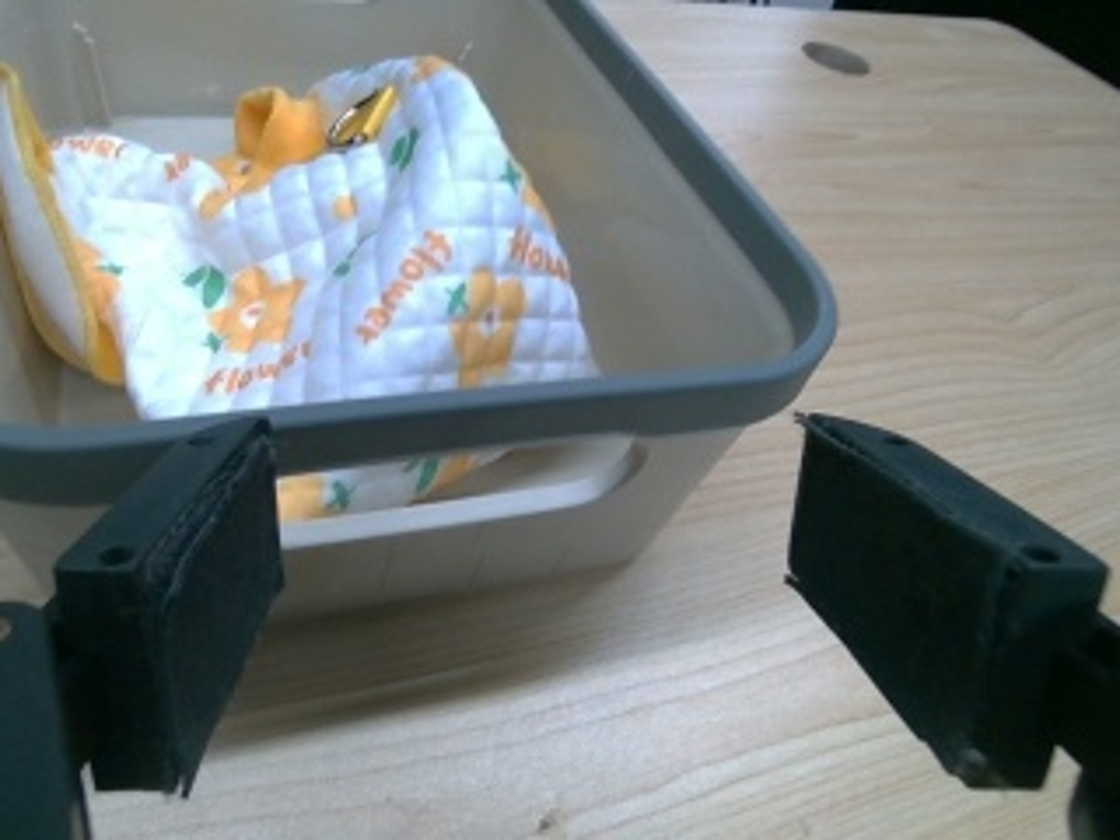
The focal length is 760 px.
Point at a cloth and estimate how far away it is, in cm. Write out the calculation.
Position in the image: (292, 271)
Edge pixels: (10, 249), (537, 198)
Apparent size = sqrt((537 - 10)^2 + (249 - 198)^2) = 529 px
Real size ≈ 13.0 cm
Depth = focal length * real size / apparent size = 760 * 13.0 / 529 = 18.7 cm
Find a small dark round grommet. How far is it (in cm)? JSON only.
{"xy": [831, 57], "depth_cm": 52.7}
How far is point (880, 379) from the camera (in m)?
0.301
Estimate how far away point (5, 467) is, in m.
0.114
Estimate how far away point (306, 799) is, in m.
0.169
